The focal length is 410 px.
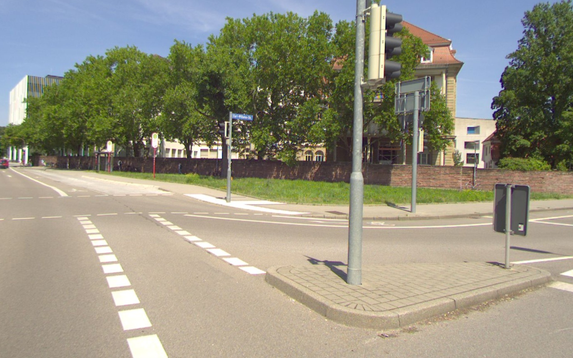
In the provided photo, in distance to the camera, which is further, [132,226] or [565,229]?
[565,229]

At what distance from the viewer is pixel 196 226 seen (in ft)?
31.8

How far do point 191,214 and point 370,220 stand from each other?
5.98m

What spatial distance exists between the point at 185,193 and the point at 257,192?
3339 mm

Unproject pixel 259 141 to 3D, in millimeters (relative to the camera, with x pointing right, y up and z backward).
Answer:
(-2973, 4023, -45296)

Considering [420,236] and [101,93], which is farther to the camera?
[101,93]

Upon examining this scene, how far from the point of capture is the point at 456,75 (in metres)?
55.4

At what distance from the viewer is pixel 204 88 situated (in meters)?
28.2

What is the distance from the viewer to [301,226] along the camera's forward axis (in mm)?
11277

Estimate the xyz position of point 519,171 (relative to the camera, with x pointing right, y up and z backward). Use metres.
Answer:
(23.03, 0.74, -43.42)

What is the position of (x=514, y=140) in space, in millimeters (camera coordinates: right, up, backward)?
(38267, 6341, -73410)

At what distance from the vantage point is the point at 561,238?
11.3 meters

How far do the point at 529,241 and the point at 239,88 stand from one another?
23271mm

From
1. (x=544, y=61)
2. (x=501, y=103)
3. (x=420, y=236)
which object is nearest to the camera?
(x=420, y=236)

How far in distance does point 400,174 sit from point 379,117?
6.84 m

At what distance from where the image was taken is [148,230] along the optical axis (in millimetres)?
8888

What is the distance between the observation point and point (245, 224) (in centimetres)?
1057

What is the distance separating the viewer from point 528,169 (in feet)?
143

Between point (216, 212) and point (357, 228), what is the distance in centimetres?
442

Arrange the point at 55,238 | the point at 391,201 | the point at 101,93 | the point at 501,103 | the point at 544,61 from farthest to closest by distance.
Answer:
the point at 501,103, the point at 101,93, the point at 544,61, the point at 391,201, the point at 55,238

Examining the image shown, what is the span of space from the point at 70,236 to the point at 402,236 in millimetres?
7403

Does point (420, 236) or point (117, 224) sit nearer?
point (117, 224)

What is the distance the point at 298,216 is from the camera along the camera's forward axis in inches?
547
